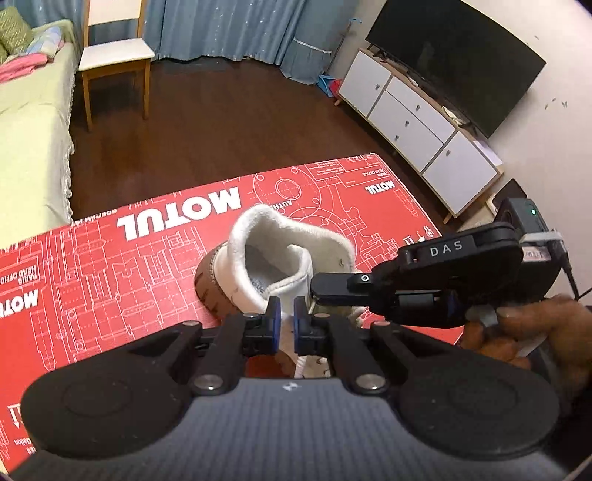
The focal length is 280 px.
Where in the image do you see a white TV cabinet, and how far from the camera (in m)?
(418,118), 1.604 m

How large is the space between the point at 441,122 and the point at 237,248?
1786mm

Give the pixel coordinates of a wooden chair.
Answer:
(115, 63)

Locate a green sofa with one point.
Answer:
[30,141]

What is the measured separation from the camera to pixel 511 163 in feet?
4.47

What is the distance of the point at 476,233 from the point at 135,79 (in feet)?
7.21

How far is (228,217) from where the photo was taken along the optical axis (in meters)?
0.35

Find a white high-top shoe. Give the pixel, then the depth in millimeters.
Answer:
(274, 259), 254 millimeters

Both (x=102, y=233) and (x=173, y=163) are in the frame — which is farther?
(x=173, y=163)

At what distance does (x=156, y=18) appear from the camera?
1384 mm

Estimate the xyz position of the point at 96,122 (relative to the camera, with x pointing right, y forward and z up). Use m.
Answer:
(-1.122, 1.206, 0.658)

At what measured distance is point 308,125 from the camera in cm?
180.8

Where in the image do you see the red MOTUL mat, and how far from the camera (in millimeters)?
(130, 281), 262 millimeters

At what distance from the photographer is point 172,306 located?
26.7cm

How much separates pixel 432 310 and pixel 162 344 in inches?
7.84

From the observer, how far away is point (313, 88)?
7.389ft

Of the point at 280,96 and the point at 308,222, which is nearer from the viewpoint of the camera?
the point at 308,222

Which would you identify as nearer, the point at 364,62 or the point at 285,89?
the point at 364,62

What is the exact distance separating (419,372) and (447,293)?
0.16 meters

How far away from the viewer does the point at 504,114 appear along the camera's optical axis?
3.809 feet

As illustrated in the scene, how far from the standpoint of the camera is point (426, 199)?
5.844ft

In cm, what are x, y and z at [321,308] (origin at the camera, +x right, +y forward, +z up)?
(2.4, 20.4, -5.5)
